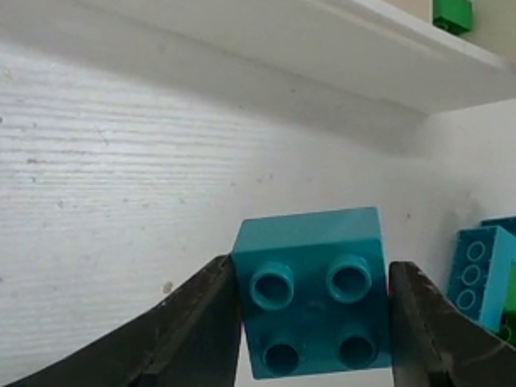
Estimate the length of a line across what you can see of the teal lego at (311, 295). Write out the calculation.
True size ≈ 3.5 cm
Edge pixels: (304, 215), (319, 372)
Size in the image = √((319 − 304)² + (372 − 215)²) = 158 px
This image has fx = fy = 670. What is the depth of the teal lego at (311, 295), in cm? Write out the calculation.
Distance from the camera = focal length × true size ÷ size in the image = 670 × 3.5 ÷ 158 = 14.8 cm
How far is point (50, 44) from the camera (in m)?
0.277
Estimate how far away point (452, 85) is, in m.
0.360
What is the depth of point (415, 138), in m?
0.417
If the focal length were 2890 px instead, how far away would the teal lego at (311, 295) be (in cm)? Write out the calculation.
Distance from the camera = focal length × true size ÷ size in the image = 2890 × 3.5 ÷ 158 = 64.0 cm
